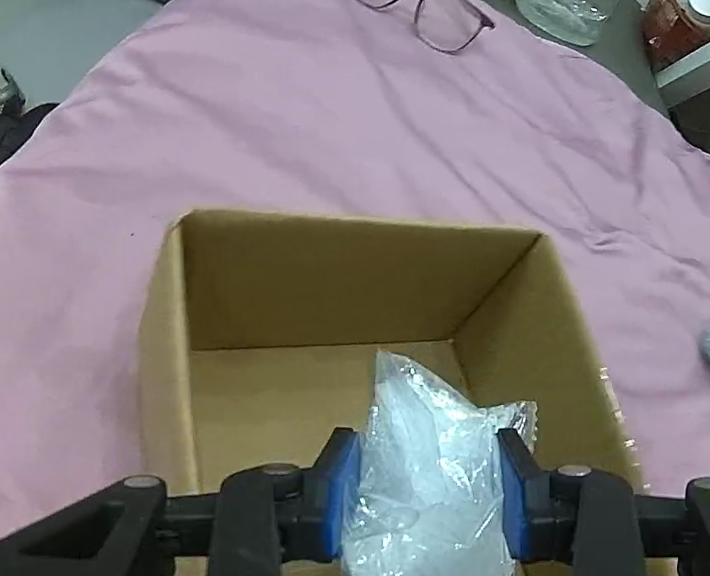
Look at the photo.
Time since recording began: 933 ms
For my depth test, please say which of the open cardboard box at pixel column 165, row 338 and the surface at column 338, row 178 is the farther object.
The surface at column 338, row 178.
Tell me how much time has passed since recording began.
933 ms have passed since recording began.
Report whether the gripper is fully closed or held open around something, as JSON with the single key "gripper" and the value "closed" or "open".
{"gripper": "open"}
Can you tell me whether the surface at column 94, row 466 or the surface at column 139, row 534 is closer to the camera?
The surface at column 139, row 534.
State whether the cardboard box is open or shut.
The cardboard box is open at the top.
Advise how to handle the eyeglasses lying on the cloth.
Pick the glasses up gently by the frame, without pressing on or touching the lenses.
